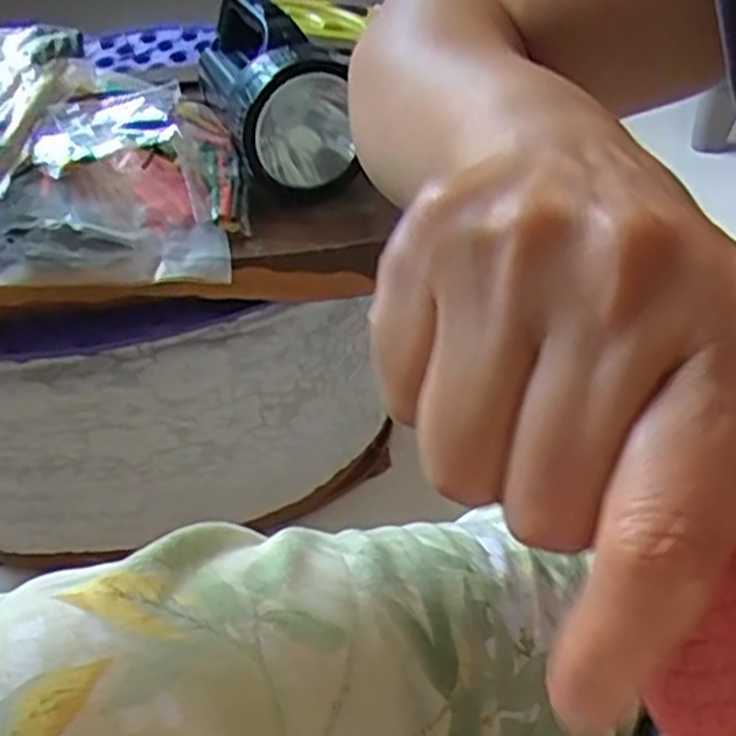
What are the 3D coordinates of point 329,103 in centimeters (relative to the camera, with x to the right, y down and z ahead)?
(-3.0, -20.5, 63.7)

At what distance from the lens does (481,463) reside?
0.450ft

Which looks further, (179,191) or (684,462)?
(179,191)

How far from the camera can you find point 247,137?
2.006 ft

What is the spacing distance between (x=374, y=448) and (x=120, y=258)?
1.171 feet

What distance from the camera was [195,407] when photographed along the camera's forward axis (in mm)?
657

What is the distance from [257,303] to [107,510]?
0.226 meters

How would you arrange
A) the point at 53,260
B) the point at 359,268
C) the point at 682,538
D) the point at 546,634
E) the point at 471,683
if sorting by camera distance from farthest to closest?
the point at 359,268 > the point at 53,260 > the point at 546,634 > the point at 471,683 > the point at 682,538

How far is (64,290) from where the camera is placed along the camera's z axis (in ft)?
1.827

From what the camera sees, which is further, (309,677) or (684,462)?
(309,677)

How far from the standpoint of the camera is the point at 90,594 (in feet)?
0.691

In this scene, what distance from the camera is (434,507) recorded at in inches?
34.60

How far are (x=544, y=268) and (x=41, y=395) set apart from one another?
56.1cm

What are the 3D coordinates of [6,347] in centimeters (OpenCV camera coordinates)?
(-25.3, -1.4, 57.1)

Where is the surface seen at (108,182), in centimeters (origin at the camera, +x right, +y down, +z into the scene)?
(-19.7, -14.1, 62.4)

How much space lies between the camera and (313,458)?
756 millimetres

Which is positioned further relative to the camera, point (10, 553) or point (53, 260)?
point (10, 553)

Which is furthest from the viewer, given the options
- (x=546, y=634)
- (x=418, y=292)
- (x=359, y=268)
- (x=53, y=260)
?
(x=359, y=268)

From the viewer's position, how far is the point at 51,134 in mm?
593

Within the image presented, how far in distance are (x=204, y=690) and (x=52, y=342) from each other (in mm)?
418

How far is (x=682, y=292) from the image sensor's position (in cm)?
12.7

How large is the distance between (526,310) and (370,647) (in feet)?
0.497

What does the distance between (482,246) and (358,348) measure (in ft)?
1.937
